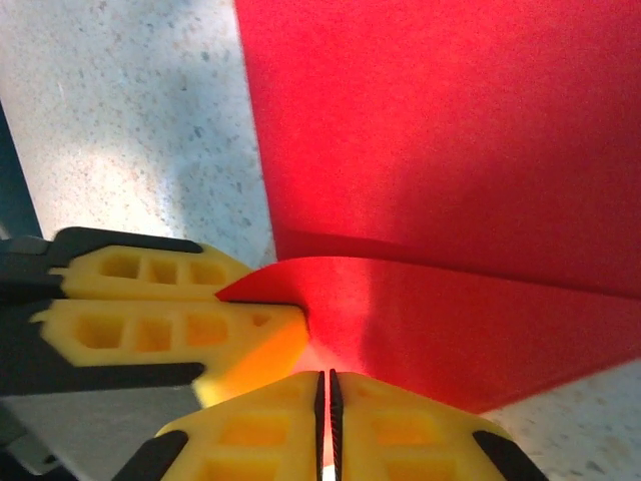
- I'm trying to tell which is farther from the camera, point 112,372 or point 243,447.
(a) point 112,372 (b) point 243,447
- a
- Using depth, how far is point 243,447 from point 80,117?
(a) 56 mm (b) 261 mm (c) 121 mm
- b
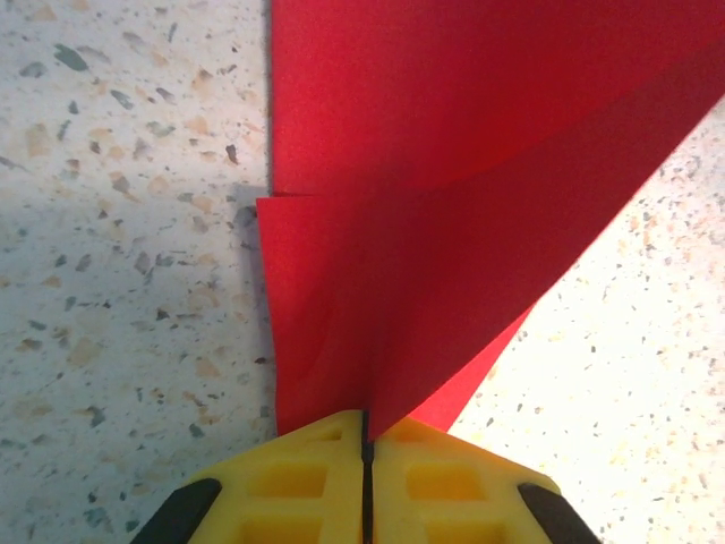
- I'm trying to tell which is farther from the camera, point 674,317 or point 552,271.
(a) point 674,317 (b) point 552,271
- a
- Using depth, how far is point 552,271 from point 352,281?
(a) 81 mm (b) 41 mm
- b
